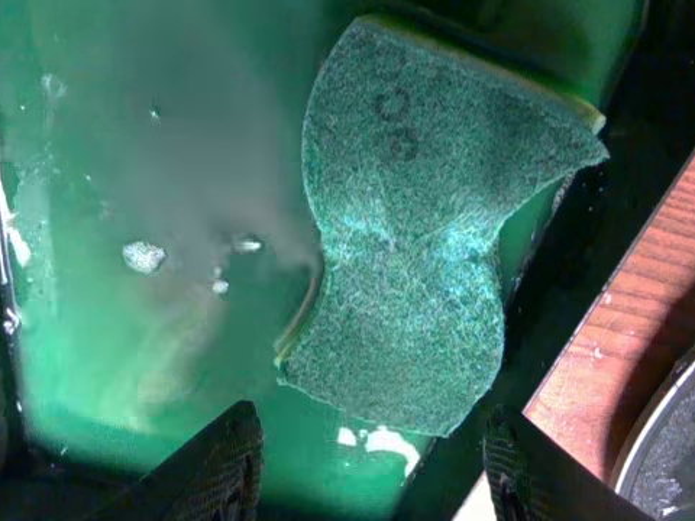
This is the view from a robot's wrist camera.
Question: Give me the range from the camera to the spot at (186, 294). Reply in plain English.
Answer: The camera sees the spot at (186, 294) at a depth of 177 millimetres.

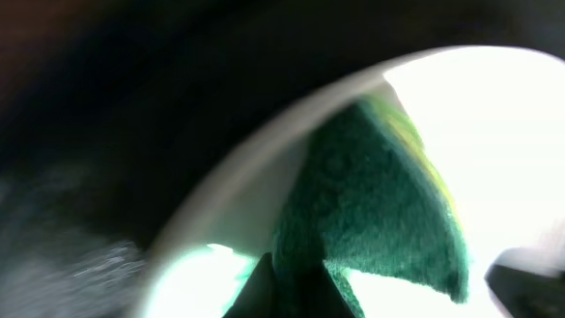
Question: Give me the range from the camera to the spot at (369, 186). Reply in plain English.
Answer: The camera sees the spot at (369, 186) at a depth of 94 millimetres.

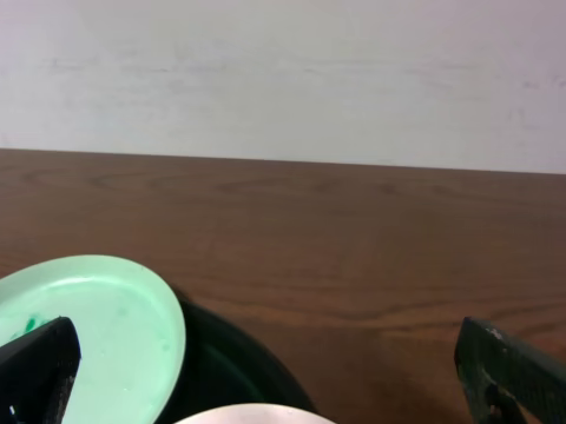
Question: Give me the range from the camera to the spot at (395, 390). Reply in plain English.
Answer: The camera sees the spot at (395, 390) at a depth of 270 millimetres.

